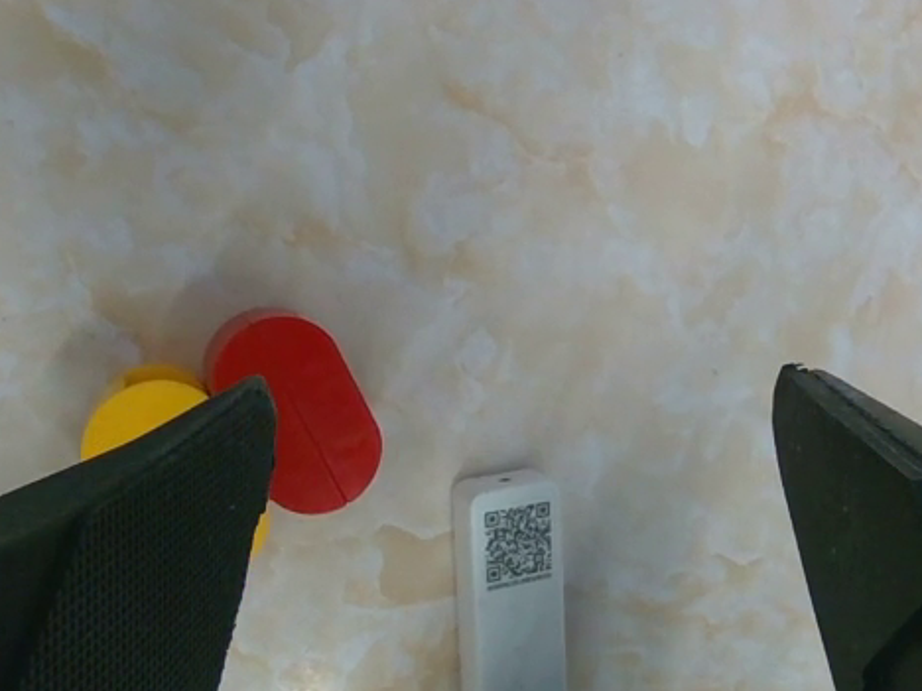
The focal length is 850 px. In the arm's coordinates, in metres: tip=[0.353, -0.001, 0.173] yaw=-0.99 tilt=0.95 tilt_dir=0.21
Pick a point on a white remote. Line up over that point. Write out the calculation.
White remote: pixel (507, 516)
Going straight down, the gripper lands at: (326, 335)
Offset right in the image: about 0.061 m
Offset up in the image: about -0.065 m
Image right, in the arm's axes = (cos(yaw), sin(yaw)) = (cos(-0.99), sin(-0.99)) = (0.549, -0.836)
Image up, in the arm's axes = (-sin(yaw), cos(yaw)) = (0.836, 0.549)
Move = offset right * image right + offset up * image up = 0.061 * (0.549, -0.836) + (-0.065) * (0.836, 0.549) = (-0.021, -0.087) m
Target = tip + move = (0.353, -0.001) + (-0.021, -0.087) = (0.332, -0.088) m
Length of the move = sqrt((-0.021)^2 + (-0.087)^2) = 0.089 m
Lined up already (within 0.02 m)? 0.089 >= 0.02, so no
